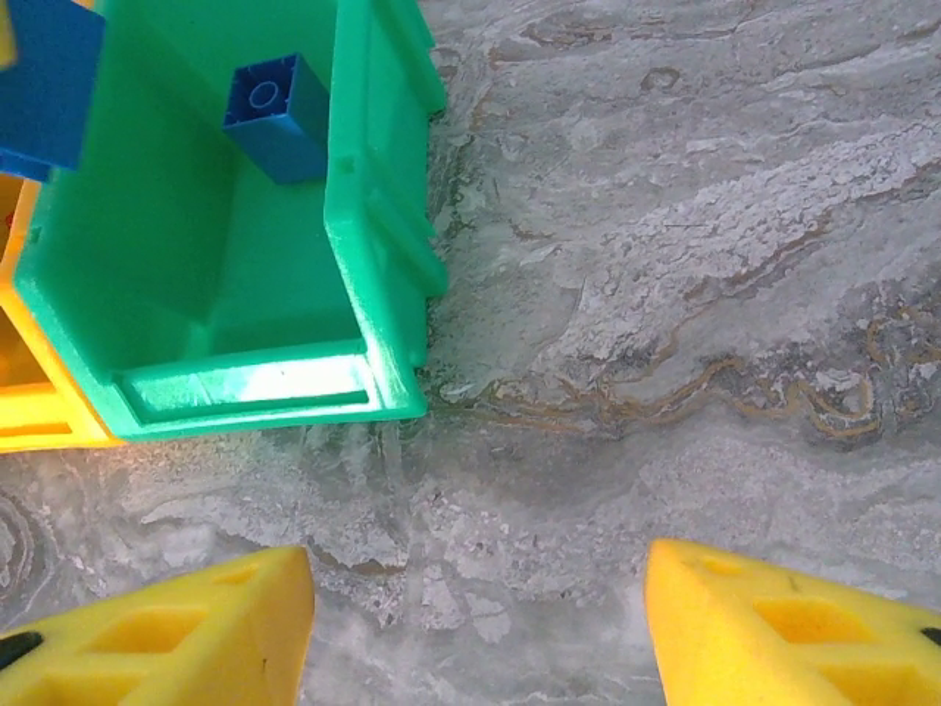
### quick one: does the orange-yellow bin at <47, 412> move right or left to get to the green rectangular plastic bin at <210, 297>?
Right.

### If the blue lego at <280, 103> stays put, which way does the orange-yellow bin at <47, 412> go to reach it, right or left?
Right.

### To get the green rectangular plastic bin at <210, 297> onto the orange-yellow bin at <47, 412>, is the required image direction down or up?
Down.

